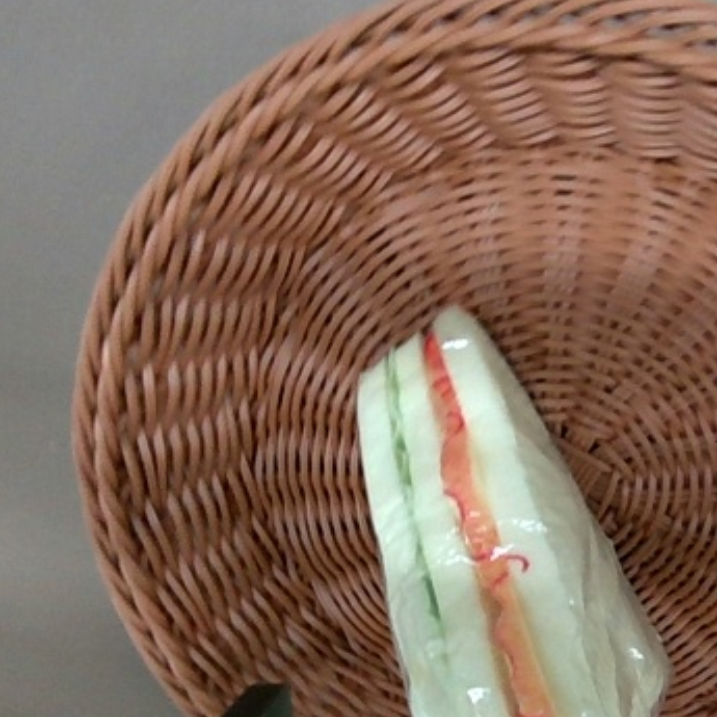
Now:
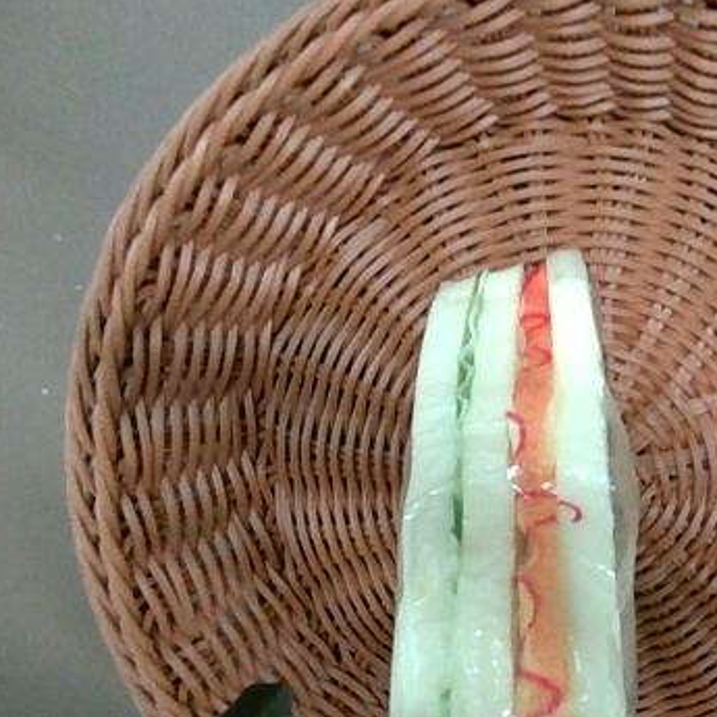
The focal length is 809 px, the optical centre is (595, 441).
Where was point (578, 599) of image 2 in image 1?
[545, 641]
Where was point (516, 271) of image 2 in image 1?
[417, 341]
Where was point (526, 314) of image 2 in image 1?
[435, 381]
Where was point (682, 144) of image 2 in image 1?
[519, 157]
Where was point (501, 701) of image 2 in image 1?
out of view
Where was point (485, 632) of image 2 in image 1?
[478, 696]
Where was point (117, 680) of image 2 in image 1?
out of view
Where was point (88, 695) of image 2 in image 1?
out of view
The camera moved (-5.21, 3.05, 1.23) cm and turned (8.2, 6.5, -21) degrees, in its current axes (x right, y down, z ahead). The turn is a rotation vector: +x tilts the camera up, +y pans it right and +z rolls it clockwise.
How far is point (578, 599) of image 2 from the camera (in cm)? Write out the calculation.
In image 1: (545, 641)
Lens distortion: small
Corrected for the turn = (545, 641) rotated by (-8.2, -6.5, 21) degrees = (354, 721)
Disparity in x = 354 − 578 = -224 px
Pixels from centre = 354 − 595 = -241 px
Depth = (focal length × move right − pixels from centre × move ahead) ÷ disparity = (809 × (-5.21) − (-241) × 1.23) ÷ (-224) = (-4214.89 − (-296.43)) ÷ (-224) = -3918.46 ÷ (-224) = 17.5 cm
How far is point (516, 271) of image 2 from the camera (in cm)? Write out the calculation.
In image 1: (417, 341)
Lens distortion: small
Corrected for the turn = (417, 341) rotated by (-8.2, -6.5, 21) degrees = (351, 379)
Disparity in x = 351 − 516 = -165 px
Pixels from centre = 351 − 595 = -244 px
Depth = (focal length × move right − pixels from centre × move ahead) ÷ disparity = (809 × (-5.21) − (-244) × 1.23) ÷ (-165) = (-4214.89 − (-300.12)) ÷ (-165) = -3914.77 ÷ (-165) = 23.7 cm
